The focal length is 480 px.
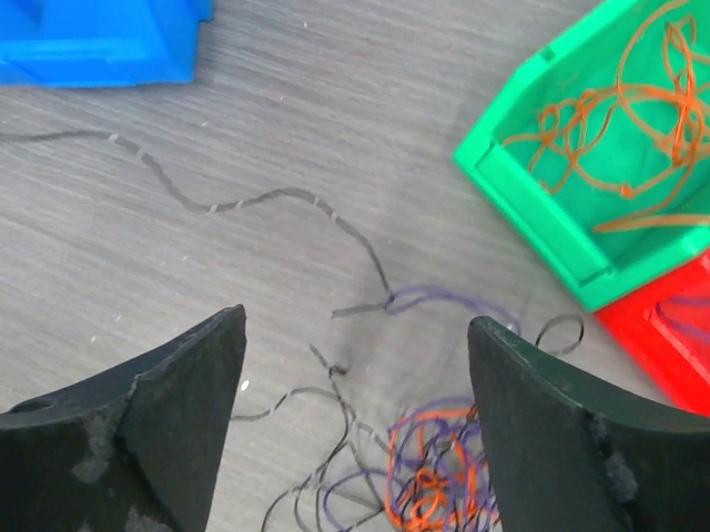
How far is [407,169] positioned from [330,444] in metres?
0.185

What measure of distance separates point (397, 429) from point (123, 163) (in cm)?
26.6

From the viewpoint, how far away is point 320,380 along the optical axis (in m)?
0.309

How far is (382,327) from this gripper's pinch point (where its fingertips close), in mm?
160

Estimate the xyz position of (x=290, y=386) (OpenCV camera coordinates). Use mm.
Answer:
(-42, 78, 311)

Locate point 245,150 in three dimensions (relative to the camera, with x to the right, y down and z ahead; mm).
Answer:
(-76, -80, 334)

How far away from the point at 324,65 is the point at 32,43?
184 millimetres

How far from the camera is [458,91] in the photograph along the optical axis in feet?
1.041

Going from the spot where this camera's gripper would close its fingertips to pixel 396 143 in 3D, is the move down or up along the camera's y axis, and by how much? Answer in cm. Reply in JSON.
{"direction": "up", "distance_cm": 9.9}

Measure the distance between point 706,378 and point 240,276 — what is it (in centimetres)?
27.3

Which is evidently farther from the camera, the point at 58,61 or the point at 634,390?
the point at 58,61

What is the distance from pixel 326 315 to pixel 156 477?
22.9cm

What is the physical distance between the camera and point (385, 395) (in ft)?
0.990

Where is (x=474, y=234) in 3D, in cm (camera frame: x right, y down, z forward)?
(7.6, -2.0, 30.5)

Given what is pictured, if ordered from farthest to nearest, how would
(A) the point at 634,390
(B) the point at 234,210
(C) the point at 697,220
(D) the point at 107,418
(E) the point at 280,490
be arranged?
(B) the point at 234,210 → (E) the point at 280,490 → (A) the point at 634,390 → (C) the point at 697,220 → (D) the point at 107,418

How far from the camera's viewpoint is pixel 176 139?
343 mm

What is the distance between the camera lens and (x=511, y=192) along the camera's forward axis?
0.267 m

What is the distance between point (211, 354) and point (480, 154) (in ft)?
0.672

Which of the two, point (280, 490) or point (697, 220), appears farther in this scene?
point (280, 490)

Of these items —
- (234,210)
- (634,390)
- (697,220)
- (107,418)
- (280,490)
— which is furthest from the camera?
(234,210)

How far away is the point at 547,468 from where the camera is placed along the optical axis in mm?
82

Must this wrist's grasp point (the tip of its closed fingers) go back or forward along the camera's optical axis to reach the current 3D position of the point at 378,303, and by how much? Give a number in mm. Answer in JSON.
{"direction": "forward", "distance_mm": 160}

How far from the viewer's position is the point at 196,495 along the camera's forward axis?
10.5cm

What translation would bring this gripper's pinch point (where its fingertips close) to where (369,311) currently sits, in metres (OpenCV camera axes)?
(0.010, 0.012, 0.160)

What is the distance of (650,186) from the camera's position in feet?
0.883

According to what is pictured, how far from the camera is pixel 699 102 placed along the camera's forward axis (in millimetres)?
283

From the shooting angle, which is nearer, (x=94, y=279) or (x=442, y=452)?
(x=442, y=452)
